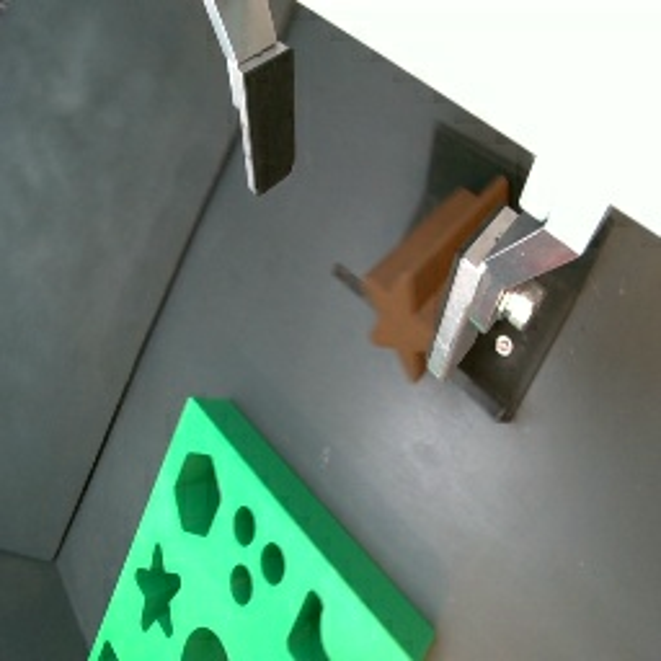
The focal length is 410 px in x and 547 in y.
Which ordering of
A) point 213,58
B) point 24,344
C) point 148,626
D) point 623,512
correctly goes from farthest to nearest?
point 24,344 > point 213,58 > point 148,626 > point 623,512

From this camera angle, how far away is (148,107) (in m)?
0.391

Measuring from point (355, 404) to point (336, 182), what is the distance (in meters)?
0.147

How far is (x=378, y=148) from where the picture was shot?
34.1 centimetres

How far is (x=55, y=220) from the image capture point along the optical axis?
39.8cm

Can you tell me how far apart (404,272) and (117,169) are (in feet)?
1.079

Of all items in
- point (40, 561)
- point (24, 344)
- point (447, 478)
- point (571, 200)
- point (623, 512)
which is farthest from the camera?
point (40, 561)

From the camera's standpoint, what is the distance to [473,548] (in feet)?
0.892

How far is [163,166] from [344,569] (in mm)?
331

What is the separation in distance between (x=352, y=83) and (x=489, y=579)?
317 mm

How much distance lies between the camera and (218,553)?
0.311 metres

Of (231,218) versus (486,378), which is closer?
(486,378)

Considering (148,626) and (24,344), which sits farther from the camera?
(24,344)

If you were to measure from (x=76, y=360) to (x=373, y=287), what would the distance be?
36.7cm

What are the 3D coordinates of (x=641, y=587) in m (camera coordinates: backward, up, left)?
(-0.228, -0.108, -0.181)

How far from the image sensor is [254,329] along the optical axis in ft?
1.254

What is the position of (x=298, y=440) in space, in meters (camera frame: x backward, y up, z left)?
(-0.346, -0.069, 0.021)

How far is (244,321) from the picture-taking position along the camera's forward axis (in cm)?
38.9

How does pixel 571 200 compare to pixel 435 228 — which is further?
pixel 435 228

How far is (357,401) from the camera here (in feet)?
1.065

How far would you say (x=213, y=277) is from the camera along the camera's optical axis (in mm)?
416

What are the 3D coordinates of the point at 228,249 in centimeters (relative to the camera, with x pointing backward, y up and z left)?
(-41.0, 6.4, 9.5)

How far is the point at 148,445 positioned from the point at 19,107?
27.1 cm
